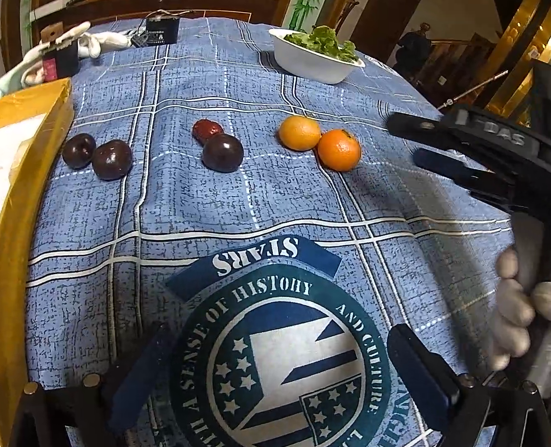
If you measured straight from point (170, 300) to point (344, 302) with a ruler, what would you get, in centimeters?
9.5 centimeters
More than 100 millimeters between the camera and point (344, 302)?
yes
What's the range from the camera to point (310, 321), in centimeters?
12.7 centimeters
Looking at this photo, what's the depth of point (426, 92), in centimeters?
253.5 centimeters
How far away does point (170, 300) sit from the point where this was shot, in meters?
0.112 meters
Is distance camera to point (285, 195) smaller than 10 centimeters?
no
